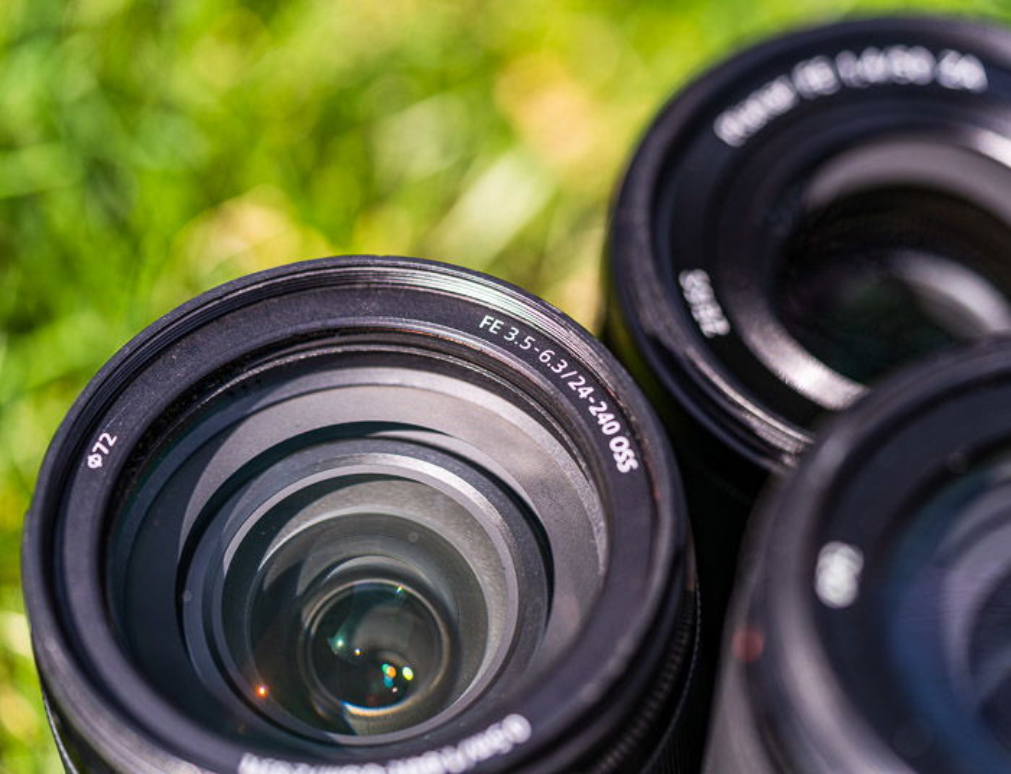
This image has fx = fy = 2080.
<question>How much is the width of the inner lens barrel ring located at [351, 536]?</question>
<answer>approximately 4.2 cm</answer>
<question>what is distance of the inner lens barrel ring located at [351, 536] to the camera</question>
<answer>approximately 25.4 cm</answer>
